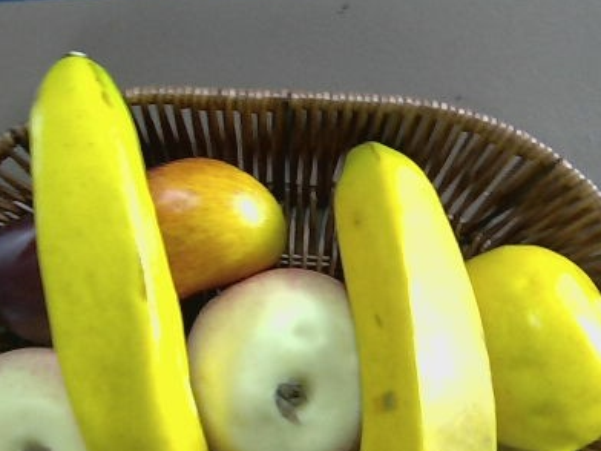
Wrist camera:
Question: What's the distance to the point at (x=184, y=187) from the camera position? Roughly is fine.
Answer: Approximately 26 cm

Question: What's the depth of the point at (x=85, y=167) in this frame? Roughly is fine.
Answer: Approximately 23 cm

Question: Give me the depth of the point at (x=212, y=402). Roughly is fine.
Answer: Approximately 24 cm

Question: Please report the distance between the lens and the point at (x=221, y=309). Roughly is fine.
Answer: Approximately 26 cm

